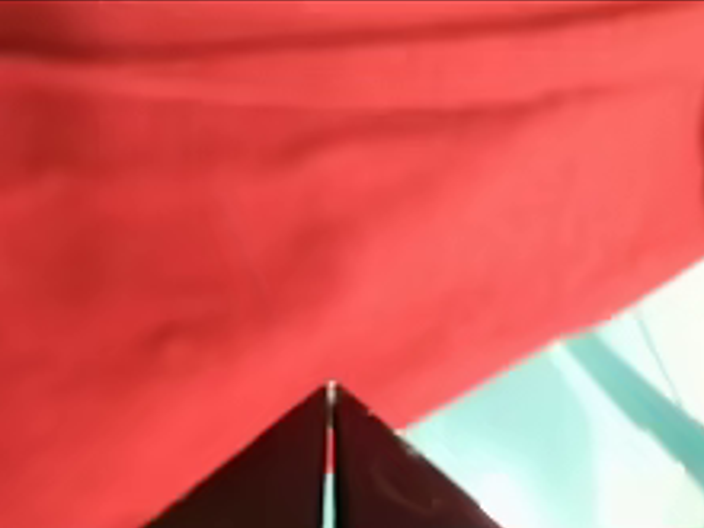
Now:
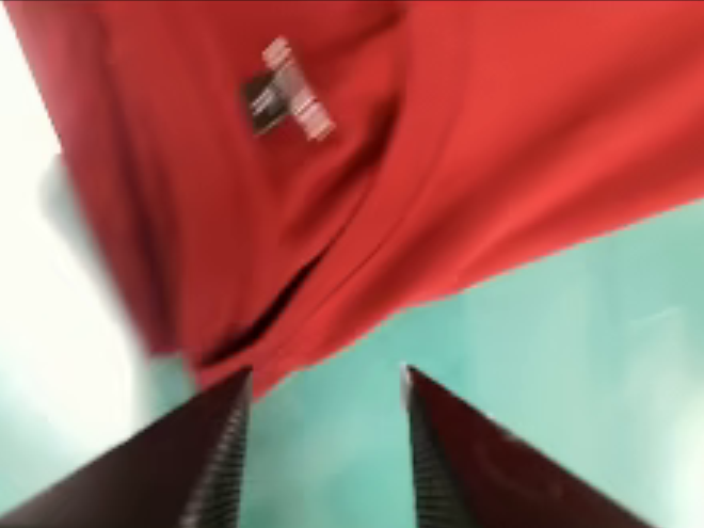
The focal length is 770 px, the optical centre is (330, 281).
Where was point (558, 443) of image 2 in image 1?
out of view
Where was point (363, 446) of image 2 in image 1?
out of view
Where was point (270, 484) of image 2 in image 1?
out of view
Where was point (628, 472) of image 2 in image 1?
out of view
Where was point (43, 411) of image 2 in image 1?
out of view
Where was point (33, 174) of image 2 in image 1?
out of view
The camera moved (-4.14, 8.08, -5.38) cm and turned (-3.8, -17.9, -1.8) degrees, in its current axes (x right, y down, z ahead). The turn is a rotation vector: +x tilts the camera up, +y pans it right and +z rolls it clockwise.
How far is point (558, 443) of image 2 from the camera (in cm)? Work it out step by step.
Match in image 1: out of view, so can't triangulate
Estimated depth ≈ 38.4 cm
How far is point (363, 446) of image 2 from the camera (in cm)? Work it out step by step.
Match in image 1: out of view, so can't triangulate
Estimated depth ≈ 35.4 cm
